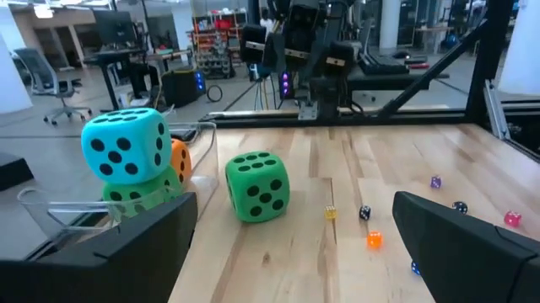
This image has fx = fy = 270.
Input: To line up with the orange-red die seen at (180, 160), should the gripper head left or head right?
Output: Left.
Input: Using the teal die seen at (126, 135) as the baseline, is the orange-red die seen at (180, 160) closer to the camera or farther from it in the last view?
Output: Farther.
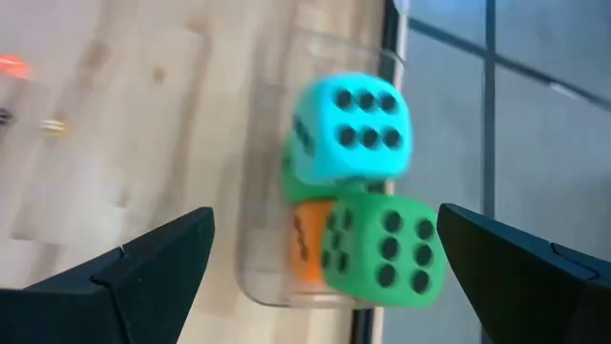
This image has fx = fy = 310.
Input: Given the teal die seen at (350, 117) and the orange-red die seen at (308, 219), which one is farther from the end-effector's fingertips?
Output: The orange-red die.
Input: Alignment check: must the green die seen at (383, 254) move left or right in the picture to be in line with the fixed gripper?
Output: Left.
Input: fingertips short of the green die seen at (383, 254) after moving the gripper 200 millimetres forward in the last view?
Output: No.
